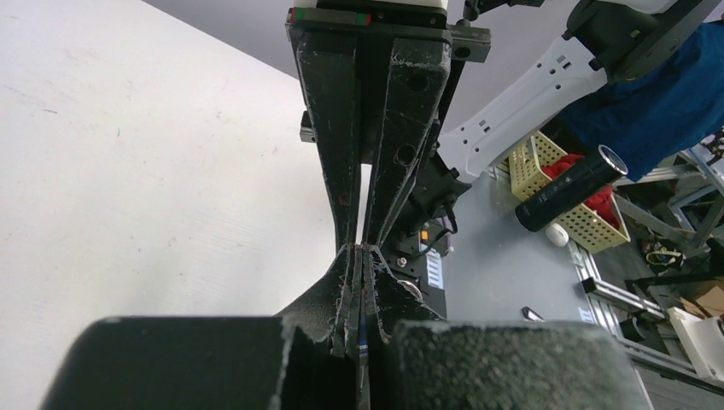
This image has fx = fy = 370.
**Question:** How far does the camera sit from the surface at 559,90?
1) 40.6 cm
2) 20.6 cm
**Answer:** 1

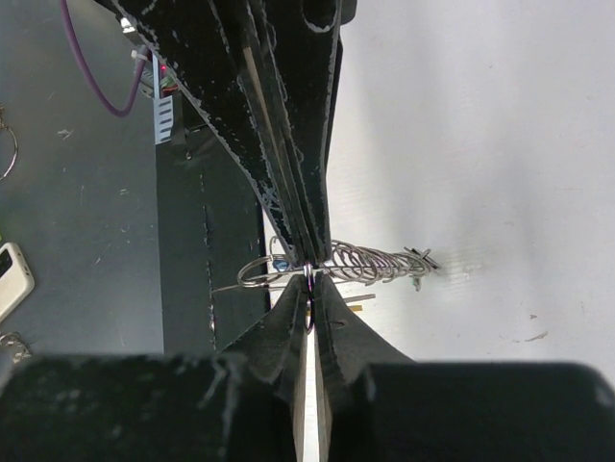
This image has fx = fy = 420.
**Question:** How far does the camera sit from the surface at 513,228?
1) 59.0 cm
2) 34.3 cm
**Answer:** 2

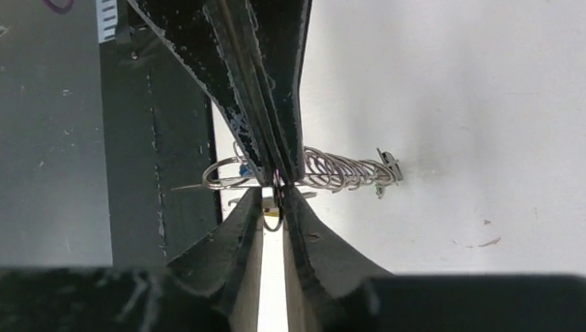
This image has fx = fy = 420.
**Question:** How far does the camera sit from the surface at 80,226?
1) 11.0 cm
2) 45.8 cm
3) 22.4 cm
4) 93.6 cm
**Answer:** 2

